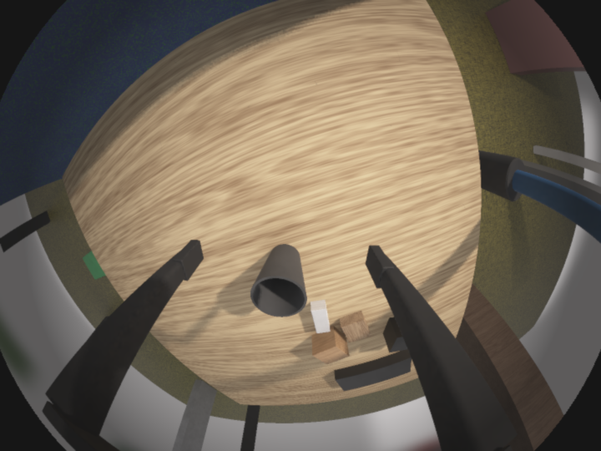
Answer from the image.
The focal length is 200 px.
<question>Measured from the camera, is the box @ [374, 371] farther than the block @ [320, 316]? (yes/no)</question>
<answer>Yes.</answer>
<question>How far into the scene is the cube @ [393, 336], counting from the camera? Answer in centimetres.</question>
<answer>33.5 cm.</answer>
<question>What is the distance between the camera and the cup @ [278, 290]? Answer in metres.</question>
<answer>0.278 m.</answer>
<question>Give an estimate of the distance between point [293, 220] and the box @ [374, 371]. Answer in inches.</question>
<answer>18.2 in.</answer>
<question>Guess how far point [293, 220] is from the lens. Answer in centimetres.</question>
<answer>28.9 cm.</answer>
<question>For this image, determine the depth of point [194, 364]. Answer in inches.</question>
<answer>19.4 in.</answer>
